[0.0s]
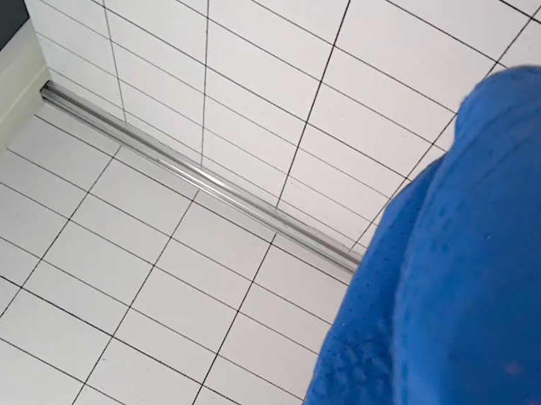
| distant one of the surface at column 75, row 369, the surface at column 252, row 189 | surface at column 252, row 189 |
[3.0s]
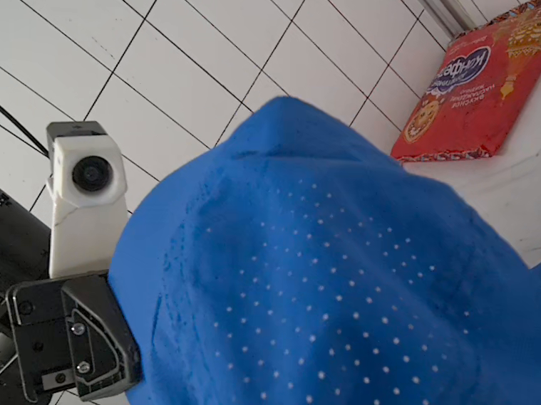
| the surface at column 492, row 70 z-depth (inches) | 26.7 |
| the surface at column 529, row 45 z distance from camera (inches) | 25.7 |
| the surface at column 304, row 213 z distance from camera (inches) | 4.0 |
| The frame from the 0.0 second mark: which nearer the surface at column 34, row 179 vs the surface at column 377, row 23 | surface at column 377, row 23 |
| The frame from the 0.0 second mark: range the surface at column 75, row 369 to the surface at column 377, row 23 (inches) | 25.1 |
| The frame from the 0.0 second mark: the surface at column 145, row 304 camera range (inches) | 32.1 |
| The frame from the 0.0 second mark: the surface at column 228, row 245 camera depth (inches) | 35.2 |
